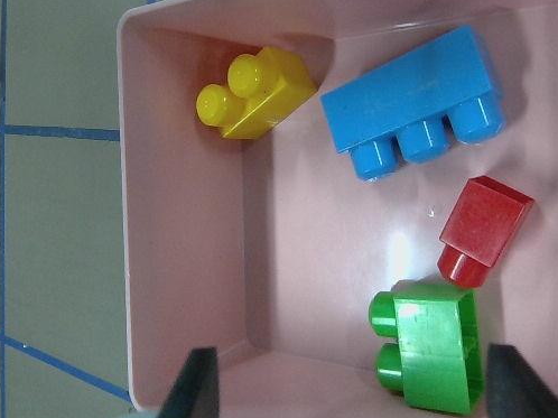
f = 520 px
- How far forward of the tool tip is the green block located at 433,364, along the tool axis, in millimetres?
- Approx. 121 mm.
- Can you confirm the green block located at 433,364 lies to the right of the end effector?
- Yes.
